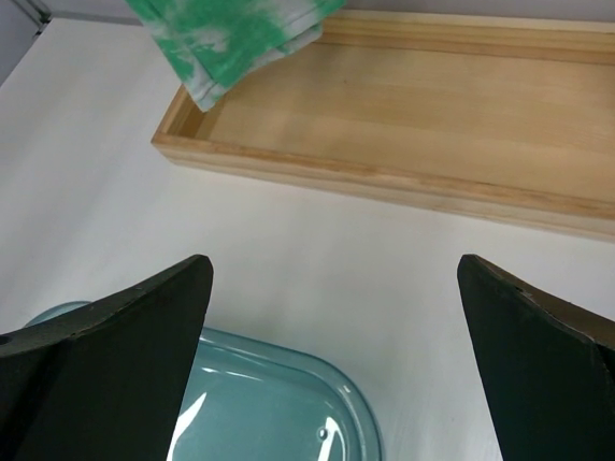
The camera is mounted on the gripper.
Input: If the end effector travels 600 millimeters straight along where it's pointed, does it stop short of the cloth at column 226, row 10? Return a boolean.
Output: false
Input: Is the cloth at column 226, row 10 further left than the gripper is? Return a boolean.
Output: true
